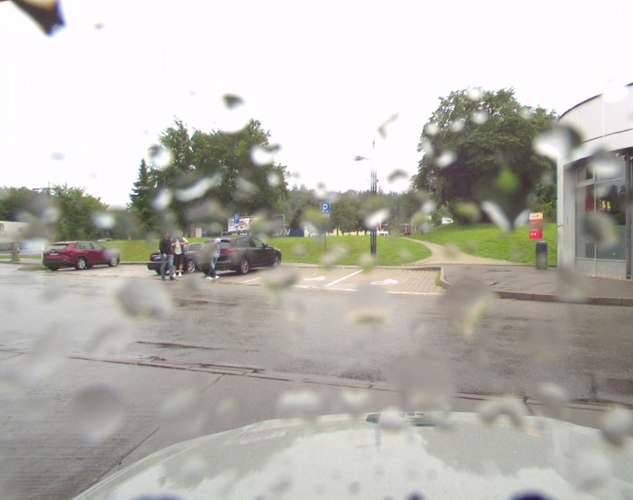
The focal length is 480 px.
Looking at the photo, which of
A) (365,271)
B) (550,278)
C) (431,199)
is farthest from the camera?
(431,199)

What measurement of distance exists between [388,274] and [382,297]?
20.7 ft

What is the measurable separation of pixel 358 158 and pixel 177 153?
39756 millimetres

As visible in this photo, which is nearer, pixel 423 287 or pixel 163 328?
pixel 163 328

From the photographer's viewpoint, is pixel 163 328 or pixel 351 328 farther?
pixel 163 328

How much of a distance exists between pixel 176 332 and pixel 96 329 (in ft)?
5.04

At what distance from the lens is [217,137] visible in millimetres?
52872

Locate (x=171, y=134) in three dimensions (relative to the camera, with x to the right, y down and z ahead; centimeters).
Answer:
(-1539, -1256, 5600)

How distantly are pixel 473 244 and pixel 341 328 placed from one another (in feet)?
72.6

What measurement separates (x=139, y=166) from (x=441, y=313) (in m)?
47.4

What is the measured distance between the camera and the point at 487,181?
48318mm

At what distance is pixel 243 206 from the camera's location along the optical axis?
5969 centimetres

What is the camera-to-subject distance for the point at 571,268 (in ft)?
51.0

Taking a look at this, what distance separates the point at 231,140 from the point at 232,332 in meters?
51.3

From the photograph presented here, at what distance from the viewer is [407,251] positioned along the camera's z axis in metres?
25.3

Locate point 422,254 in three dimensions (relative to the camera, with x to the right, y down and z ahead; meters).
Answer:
(5.52, 0.27, 24.34)

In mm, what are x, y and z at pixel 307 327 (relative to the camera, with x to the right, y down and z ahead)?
(-105, 1249, 8148)

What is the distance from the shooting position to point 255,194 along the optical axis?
172 feet

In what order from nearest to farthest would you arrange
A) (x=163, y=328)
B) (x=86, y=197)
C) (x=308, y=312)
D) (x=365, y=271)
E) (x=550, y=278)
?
1. (x=163, y=328)
2. (x=308, y=312)
3. (x=550, y=278)
4. (x=365, y=271)
5. (x=86, y=197)

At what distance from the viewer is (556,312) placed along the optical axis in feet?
27.5

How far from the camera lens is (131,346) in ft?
24.5

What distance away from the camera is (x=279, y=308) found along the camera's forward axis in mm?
10600

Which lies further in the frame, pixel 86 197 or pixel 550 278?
pixel 86 197
